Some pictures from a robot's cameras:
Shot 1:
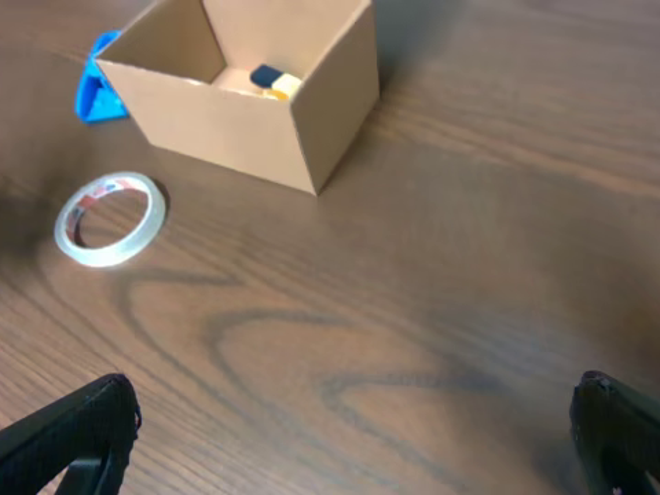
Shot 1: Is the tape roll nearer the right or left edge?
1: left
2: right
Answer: 1
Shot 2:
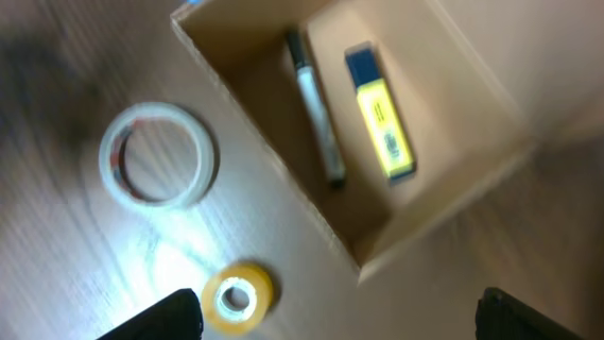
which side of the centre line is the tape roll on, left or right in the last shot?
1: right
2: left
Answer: 2
